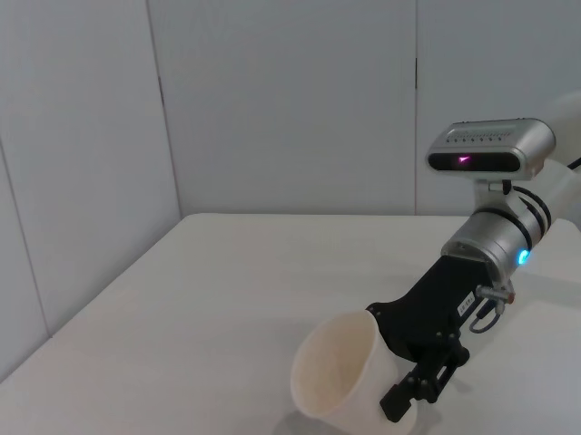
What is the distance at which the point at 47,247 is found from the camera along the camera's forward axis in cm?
58.7

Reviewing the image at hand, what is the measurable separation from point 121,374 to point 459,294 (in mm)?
314

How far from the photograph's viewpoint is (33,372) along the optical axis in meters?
0.525

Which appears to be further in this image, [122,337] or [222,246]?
[222,246]

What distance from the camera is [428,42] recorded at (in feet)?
2.531

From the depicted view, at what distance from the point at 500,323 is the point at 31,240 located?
0.485 meters

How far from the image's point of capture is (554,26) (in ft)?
2.420

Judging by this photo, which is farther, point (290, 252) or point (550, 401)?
point (290, 252)

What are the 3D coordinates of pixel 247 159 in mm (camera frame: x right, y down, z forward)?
(-59, -96, 886)

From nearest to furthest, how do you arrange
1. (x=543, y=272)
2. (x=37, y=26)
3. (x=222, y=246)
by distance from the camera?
(x=37, y=26) → (x=543, y=272) → (x=222, y=246)

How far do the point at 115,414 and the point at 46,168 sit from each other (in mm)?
271

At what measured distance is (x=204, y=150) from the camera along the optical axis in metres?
0.892

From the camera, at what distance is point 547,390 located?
474mm

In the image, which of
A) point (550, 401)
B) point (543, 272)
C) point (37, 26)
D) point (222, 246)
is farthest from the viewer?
point (222, 246)

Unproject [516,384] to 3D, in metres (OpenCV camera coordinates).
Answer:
(0.200, 0.143, 0.482)

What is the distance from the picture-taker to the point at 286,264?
73.2 cm

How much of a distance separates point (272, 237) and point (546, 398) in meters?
0.443

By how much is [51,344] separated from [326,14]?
553 mm

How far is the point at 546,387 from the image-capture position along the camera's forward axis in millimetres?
477

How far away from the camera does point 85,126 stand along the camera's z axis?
0.658 meters

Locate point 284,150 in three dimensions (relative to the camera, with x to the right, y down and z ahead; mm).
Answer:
(0, -109, 869)

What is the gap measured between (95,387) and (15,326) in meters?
0.108

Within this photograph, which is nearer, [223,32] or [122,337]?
[122,337]
